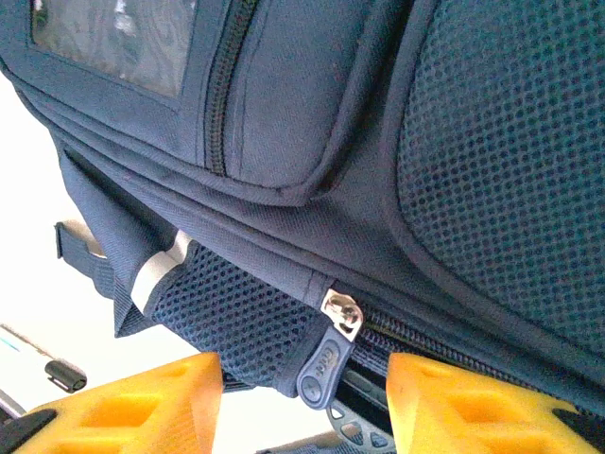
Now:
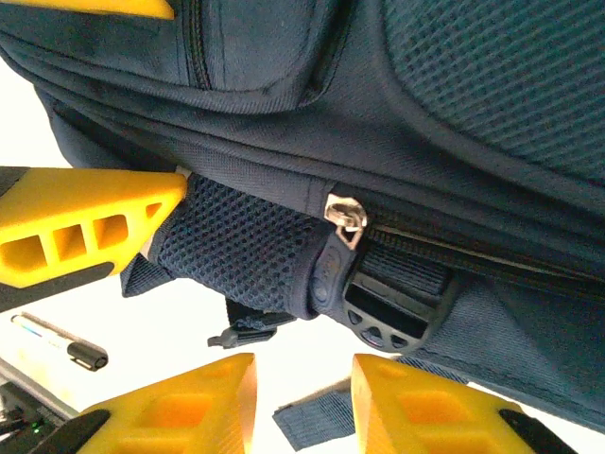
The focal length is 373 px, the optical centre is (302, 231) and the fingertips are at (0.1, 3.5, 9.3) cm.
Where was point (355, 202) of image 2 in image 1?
[352, 301]
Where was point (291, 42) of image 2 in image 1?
[308, 155]
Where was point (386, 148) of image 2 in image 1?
[384, 258]
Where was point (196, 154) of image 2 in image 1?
[202, 226]
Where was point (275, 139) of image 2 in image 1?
[282, 229]
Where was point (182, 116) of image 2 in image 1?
[195, 190]
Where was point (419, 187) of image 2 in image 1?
[412, 299]
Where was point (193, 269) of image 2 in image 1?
[185, 333]
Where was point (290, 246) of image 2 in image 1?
[287, 334]
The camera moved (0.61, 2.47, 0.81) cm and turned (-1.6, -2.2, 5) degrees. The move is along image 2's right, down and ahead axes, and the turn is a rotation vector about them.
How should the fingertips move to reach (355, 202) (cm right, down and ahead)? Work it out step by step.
In image 1: (352, 301)
Lens distortion: small
Corrected for the turn = (352, 301) rotated by (1.6, 2.2, -5) degrees = (372, 285)
Shift in y = 285 - 202 = 83 px
Pixels from centre = 285 - 231 = 54 px
Depth = (focal length * move down - pixels from centre * move ahead) / shift = (373 * 2.47 - 54 * 0.81) / 83 = (921.31 - 43.74) / 83 = 877.57 / 83 = 10.6 cm
Right of the camera = (x - centre x) * depth / focal length = (355 - 302) * 10.6 / 373 = 1.5 cm
Down from the camera = (y - centre y) * depth / focal length = (202 - 231) * 10.6 / 373 = -0.8 cm
Offset = (right, down, depth) - fingertips = (1.5, -0.8, 10.6) - (0.1, 3.5, 9.3) = (1.4, -4.3, 1.3) cm
Is that point where the fingertips would close? no
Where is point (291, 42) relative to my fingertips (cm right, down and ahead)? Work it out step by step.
In image 1: (308, 155)
Lens distortion: small
Corrected for the turn = (308, 155) rotated by (1.6, 2.2, -5) degrees = (315, 143)
Shift in y = 143 - 42 = 101 px
Pixels from centre = 143 - 231 = -88 px
Depth = (focal length * move down - pixels from centre * move ahead) / shift = (373 * 2.47 - (-88) * 0.81) / 101 = (921.31 - (-71.28)) / 101 = 992.59 / 101 = 9.8 cm
Right of the camera = (x - centre x) * depth / focal length = (291 - 302) * 9.8 / 373 = -0.3 cm
Down from the camera = (y - centre y) * depth / focal length = (42 - 231) * 9.8 / 373 = -5.0 cm
Offset = (right, down, depth) - fingertips = (-0.3, -5.0, 9.8) - (0.1, 3.5, 9.3) = (-0.4, -8.5, 0.5) cm
Is that point where the fingertips would close? no
